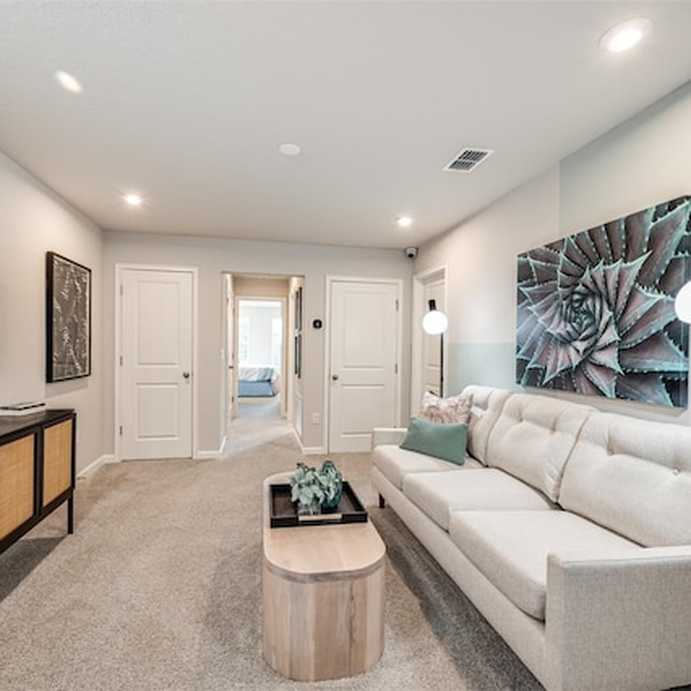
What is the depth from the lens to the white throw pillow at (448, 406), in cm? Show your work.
Edges: (420, 406), (470, 410)
True size across the line of sight ≈ 37.6 cm
Size in pixels = sqrt((470 - 420)^2 + (410 - 406)^2) = 50 px
Focal length ≈ 430 px
Distance = focal length * true size / size in pixels = 430 * 37.6 / 50 = 323.4 cm
